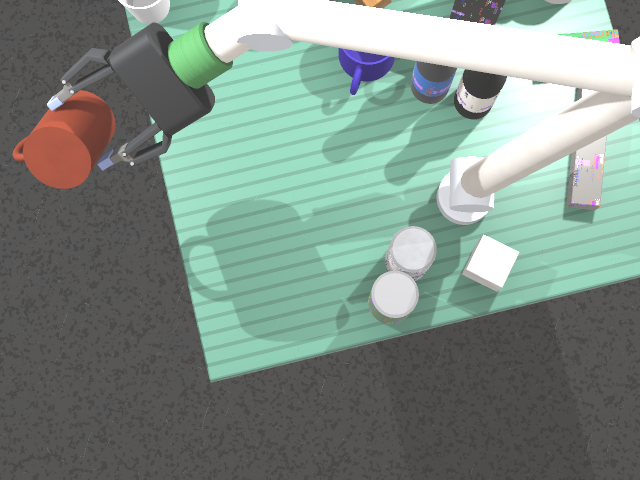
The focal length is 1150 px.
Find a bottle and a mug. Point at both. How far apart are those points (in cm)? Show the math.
Bottle: pixel (477, 93), depth ~ 162.7 cm
Mug: pixel (68, 141), depth ~ 136.5 cm
Difference in the image plane ~ 52.8 cm
Depth difference = 162.7 - 136.5 = 26.2 cm
Straight-line distance = sqrt(difference in the image plane**2 + depth difference**2) = sqrt(52.8**2 + 26.2**2) = 58.9 cm
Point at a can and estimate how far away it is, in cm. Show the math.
Position in the image: (393, 297)
Edge pixels: (372, 287), (413, 307)
Size in pixels = sqrt((413 - 372)**2 + (307 - 287)**2) = 46 px
True size ~ 6.4 cm
Distance = focal length * true size / size in pixels = 1150 * 6.4 / 46 = 160.0 cm
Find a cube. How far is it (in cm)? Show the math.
Position in the image: (490, 263)
Edge pixels: (480, 283), (500, 243)
Size in pixels = sqrt((500 - 480)**2 + (283 - 243)**2) = 45 px
True size ~ 6.5 cm
Distance = focal length * true size / size in pixels = 1150 * 6.5 / 45 = 166.1 cm
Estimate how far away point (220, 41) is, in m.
1.301
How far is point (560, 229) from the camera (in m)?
1.734
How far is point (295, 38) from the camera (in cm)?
127.5
